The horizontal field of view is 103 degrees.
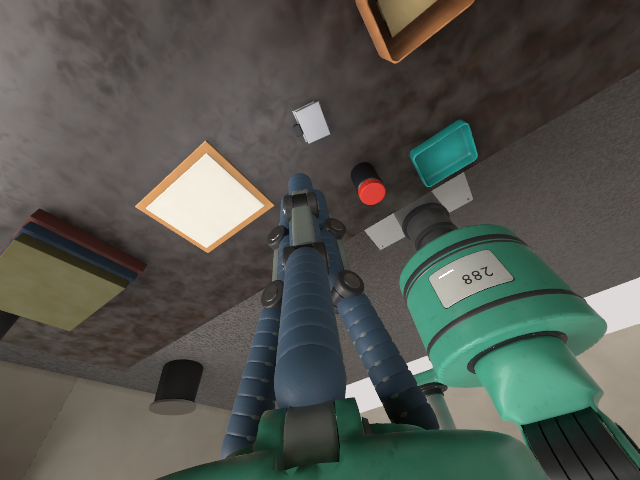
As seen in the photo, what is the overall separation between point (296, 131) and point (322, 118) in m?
0.050

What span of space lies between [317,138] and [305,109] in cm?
5.3

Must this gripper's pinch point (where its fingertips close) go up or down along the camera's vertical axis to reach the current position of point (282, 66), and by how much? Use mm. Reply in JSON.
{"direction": "up", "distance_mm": 244}

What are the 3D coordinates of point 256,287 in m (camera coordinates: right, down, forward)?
(-0.185, 0.138, 0.746)

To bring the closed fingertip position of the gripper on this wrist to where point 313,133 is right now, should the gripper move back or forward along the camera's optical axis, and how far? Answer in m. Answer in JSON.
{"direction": "forward", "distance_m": 0.283}

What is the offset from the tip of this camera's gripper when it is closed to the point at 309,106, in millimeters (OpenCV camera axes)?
(-6, -196, 253)

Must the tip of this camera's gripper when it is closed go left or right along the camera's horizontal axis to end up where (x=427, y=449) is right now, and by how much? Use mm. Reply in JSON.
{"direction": "right", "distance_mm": 28}

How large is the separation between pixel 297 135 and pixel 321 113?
0.181 feet

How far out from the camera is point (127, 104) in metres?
0.410

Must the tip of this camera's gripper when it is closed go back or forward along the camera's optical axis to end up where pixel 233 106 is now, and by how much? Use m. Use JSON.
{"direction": "forward", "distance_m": 0.255}

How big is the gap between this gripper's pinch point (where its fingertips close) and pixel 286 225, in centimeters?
2.8

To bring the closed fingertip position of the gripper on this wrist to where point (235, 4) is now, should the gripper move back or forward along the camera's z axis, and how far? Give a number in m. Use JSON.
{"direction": "forward", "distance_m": 0.173}

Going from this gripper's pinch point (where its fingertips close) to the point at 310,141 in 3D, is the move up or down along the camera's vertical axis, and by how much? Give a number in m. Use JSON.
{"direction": "up", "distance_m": 0.153}

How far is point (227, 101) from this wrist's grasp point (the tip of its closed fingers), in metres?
0.350

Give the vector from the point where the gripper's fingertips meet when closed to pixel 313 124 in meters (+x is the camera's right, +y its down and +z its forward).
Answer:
(0.000, -0.175, 0.273)

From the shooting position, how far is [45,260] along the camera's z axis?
0.509 m

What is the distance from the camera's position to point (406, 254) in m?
1.847

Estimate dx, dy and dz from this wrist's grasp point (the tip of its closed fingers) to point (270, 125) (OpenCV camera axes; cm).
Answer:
(-7.6, -17.7, 28.1)

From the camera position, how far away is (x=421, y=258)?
655 mm

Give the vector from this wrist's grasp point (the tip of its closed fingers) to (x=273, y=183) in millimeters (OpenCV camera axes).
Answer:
(-85, -91, 357)
